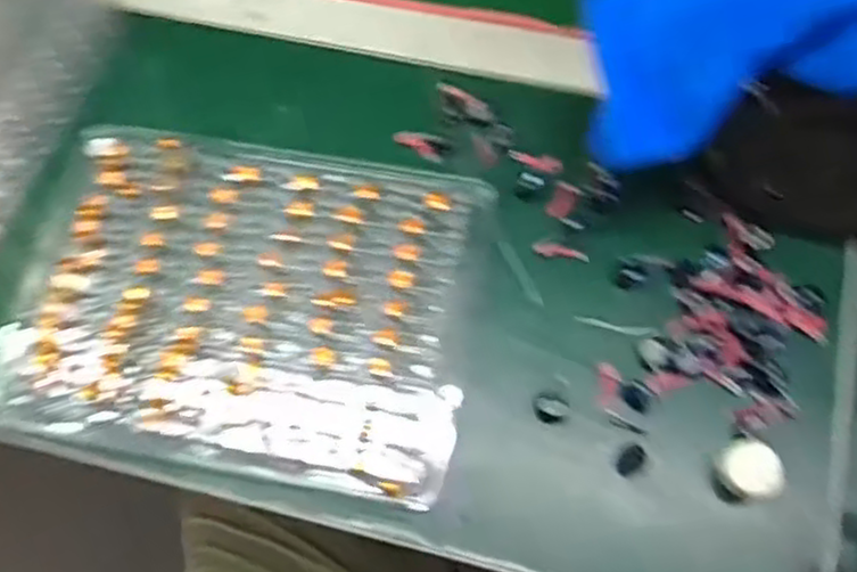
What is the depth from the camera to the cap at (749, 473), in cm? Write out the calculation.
Edges: (714, 469), (784, 469)
Actual size parallel to the image plane ≈ 3.7 cm
Size in pixels = 784 − 714 = 70 px
Focal length ≈ 850 px
Distance = focal length × actual size / size in pixels = 850 × 3.7 / 70 = 44.9 cm
